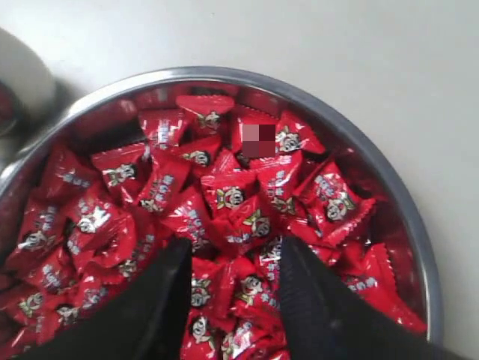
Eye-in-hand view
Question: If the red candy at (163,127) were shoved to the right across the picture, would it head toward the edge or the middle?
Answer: The middle.

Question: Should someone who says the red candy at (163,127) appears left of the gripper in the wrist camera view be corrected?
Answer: No.

